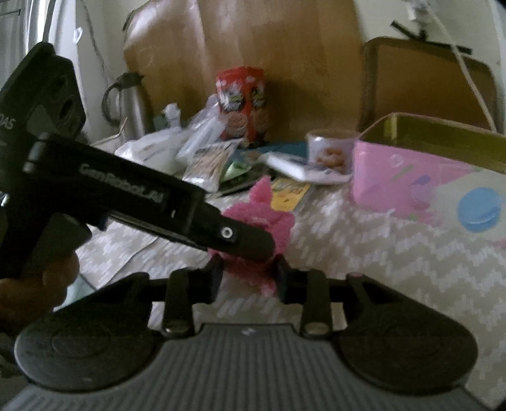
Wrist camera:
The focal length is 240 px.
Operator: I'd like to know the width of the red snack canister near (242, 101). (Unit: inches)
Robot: It's about 4 inches across.
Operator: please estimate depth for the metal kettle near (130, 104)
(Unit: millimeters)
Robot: Roughly 590 millimeters from the viewpoint.
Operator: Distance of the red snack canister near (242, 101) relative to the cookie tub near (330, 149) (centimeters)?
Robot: Looks like 25 centimeters.
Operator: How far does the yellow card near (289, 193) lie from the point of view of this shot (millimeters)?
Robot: Its depth is about 250 millimeters.
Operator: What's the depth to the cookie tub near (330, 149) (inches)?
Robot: About 12 inches from the camera.
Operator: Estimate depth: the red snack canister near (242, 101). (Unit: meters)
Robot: 0.46 meters.
